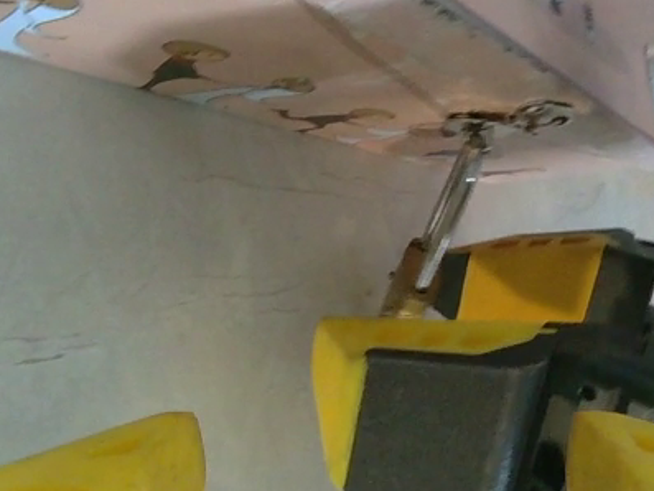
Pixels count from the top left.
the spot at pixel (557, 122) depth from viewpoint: 7 inches
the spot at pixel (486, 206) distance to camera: 12 inches
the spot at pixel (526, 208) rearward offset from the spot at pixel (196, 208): 6 inches
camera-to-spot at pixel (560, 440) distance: 5 inches
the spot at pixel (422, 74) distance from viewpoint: 6 inches
